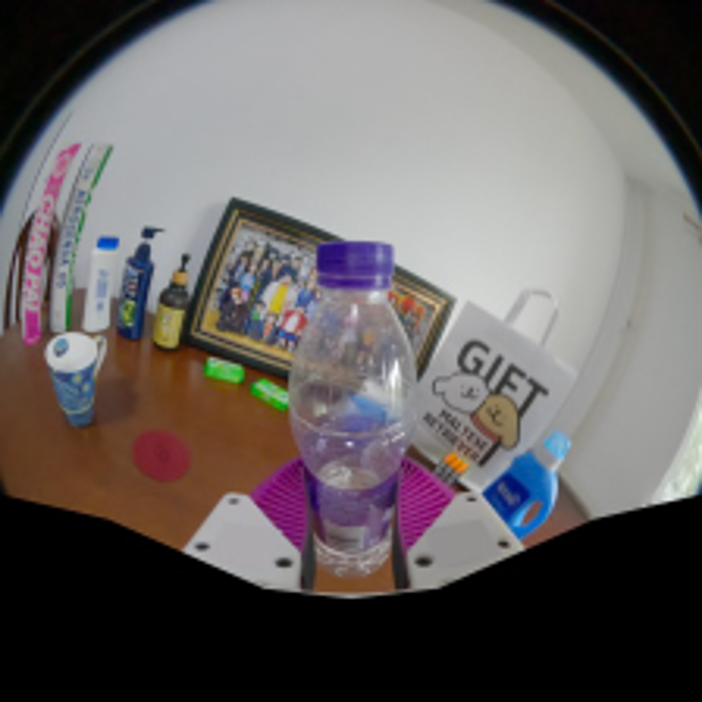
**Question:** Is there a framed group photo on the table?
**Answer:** Yes, a framed group photo is leaning against the wall.

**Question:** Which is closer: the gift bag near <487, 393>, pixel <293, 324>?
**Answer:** Should be the gift bag near <487, 393>.

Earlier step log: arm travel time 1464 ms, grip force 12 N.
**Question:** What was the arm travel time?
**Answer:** 1464 ms

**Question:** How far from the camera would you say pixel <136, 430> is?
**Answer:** The camera is 0.284 m from pixel <136, 430>.

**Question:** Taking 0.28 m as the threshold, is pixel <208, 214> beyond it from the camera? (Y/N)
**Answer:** Y

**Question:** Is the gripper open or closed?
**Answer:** The gripper is closed around a clear plastic bottle.

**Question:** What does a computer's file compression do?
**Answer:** It reduces the amount of storage space a file takes up.

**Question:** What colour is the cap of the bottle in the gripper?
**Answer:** Purple

